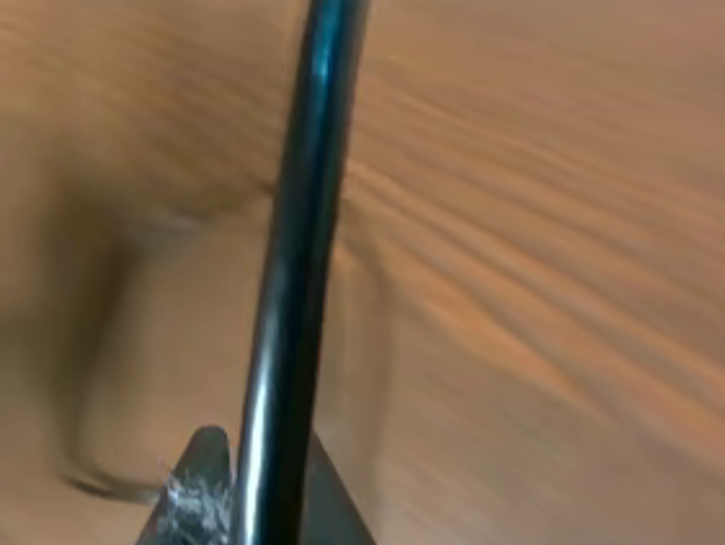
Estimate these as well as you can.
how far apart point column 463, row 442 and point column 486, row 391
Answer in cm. 2.1 centimeters
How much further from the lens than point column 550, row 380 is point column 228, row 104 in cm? 11.9 centimeters
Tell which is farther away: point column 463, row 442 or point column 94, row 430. Point column 94, row 430
